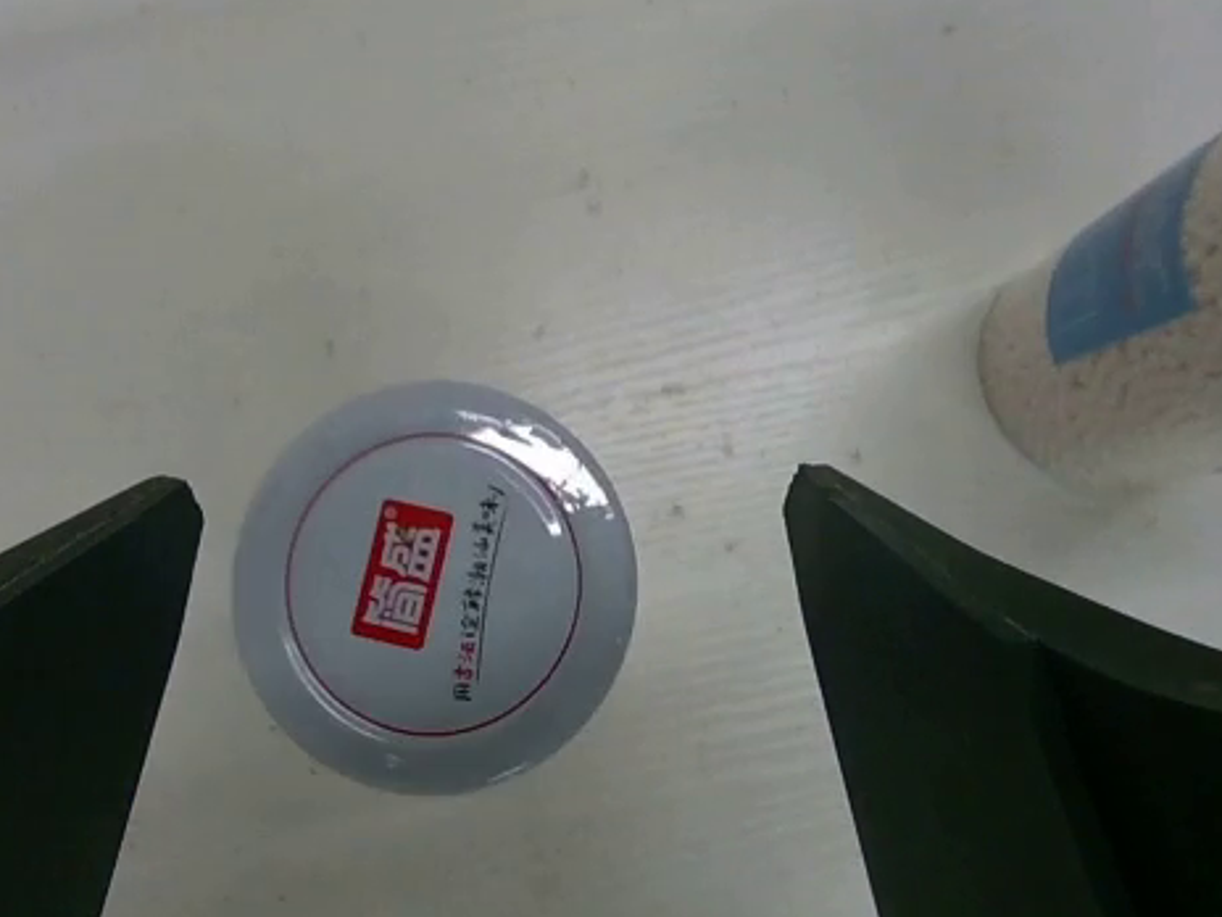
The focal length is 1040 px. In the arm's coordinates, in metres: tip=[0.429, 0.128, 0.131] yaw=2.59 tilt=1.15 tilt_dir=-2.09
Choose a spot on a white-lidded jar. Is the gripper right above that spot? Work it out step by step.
White-lidded jar: at (433, 575)
Where the gripper would land: (495, 506)
Error right in the picture ≈ -0.009 m
Error up in the picture ≈ -0.010 m
Picture right, in the arm's axes = (cos(yaw), sin(yaw)) = (cos(2.59), sin(2.59)) = (-0.852, 0.524)
Picture up, in the arm's axes = (-sin(yaw), cos(yaw)) = (-0.524, -0.852)
Move = error right × picture right + error up × picture up = -0.009 × (-0.852, 0.524) + (-0.010) × (-0.524, -0.852) = (0.013, 0.004) m
Goal = tip + move = (0.429, 0.128) + (0.013, 0.004) = (0.442, 0.132) m
Length of the move = √(0.013² + 0.004²) = 0.014 m
Lined up (within 0.02 m)? 0.014 < 0.02, so yes
